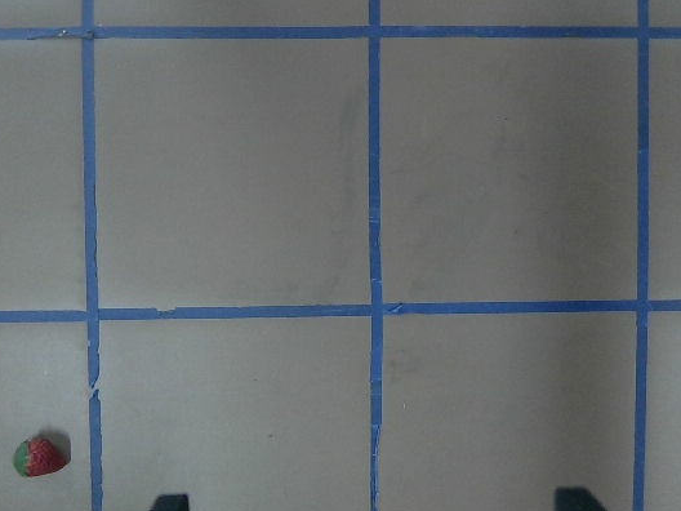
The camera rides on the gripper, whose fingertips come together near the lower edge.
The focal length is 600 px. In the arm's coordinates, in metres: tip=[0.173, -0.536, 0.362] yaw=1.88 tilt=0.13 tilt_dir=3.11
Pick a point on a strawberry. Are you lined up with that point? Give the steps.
Strawberry: at (39, 458)
Spot straight below the gripper: (324, 365)
Offset right in the image: about -0.236 m
Offset up in the image: about -0.068 m
Image right, in the arm's axes = (cos(yaw), sin(yaw)) = (cos(1.88), sin(1.88)) = (-0.304, 0.953)
Image up, in the arm's axes = (-sin(yaw), cos(yaw)) = (-0.953, -0.304)
Move = offset right * image right + offset up * image up = -0.236 * (-0.304, 0.953) + (-0.068) * (-0.953, -0.304) = (0.137, -0.204) m
Goal = tip + move = (0.173, -0.536) + (0.137, -0.204) = (0.310, -0.740) m
Length of the move = sqrt(0.137^2 + (-0.204)^2) = 0.246 m
Lined up (within 0.02 m)? 0.246 >= 0.02, so no
